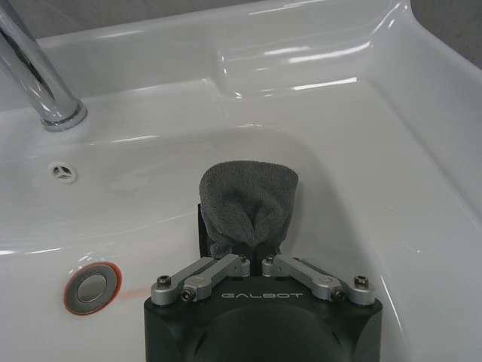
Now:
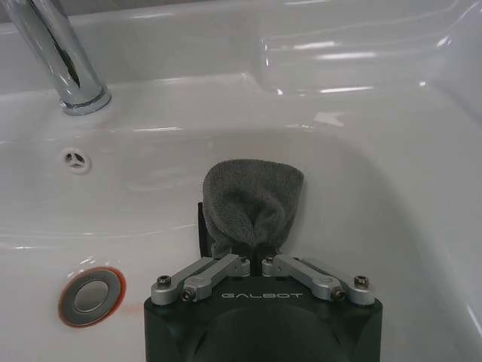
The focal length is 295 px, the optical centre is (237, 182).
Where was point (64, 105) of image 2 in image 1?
[44, 122]
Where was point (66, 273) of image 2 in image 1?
[67, 270]
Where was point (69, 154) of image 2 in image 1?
[56, 168]
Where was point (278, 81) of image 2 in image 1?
[235, 86]
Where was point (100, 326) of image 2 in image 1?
[103, 312]
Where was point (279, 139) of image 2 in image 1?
[238, 138]
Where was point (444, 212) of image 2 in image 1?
[363, 190]
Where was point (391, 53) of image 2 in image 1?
[328, 55]
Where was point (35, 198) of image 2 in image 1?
[29, 209]
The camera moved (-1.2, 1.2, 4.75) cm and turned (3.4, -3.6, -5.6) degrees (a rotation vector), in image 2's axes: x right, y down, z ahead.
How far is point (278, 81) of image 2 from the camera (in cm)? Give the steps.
Match in image 1: (235, 86)
Lens distortion: small
Without the rotation = (235, 86) rotated by (-3.4, 3.6, 5.6) degrees = (262, 106)
Shift in y = 106 − 81 = 25 px
Pixels from centre = 106 − 182 = -76 px
Depth = (focal length × move down − pixels from centre × move ahead) / shift = (295 × 1.2 − (-76) × 4.75) / 25 = (354 − (-361)) / 25 = 715 / 25 = 28.6 cm
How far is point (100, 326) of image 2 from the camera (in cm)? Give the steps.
Match in image 1: (103, 312)
Lens distortion: small
Without the rotation = (103, 312) rotated by (-3.4, 3.6, 5.6) degrees = (109, 317)
Shift in x = 109 − 100 = 9 px, too small to triangulate
Depth by eye ≈ 27.3 cm
